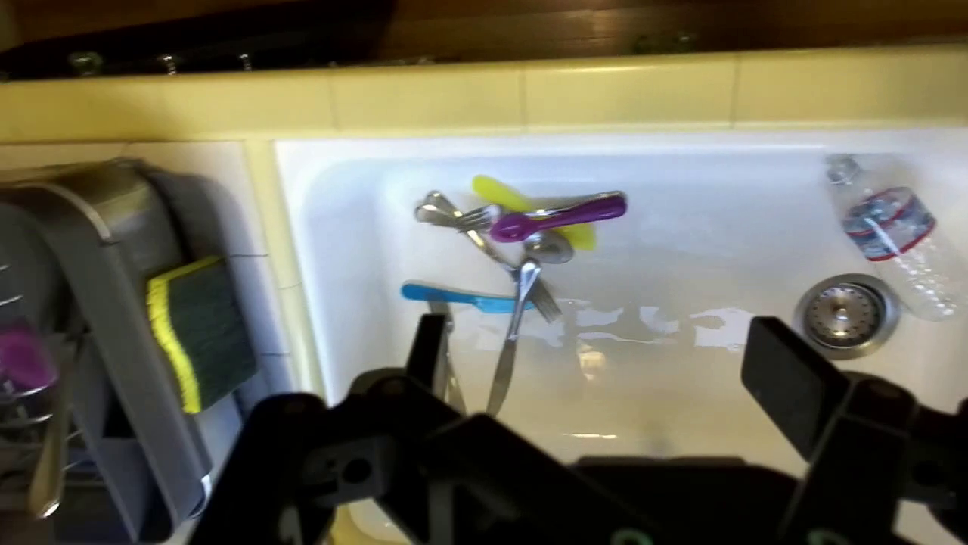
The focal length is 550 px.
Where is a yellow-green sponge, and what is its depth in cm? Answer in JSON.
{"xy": [201, 333], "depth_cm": 46.9}
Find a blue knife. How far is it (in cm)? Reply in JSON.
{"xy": [460, 296], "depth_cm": 70.2}
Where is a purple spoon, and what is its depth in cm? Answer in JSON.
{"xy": [560, 218], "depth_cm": 62.9}
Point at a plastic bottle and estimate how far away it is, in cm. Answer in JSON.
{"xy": [892, 226], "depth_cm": 55.5}
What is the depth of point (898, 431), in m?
0.096
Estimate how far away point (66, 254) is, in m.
0.382
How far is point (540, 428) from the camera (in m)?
0.767
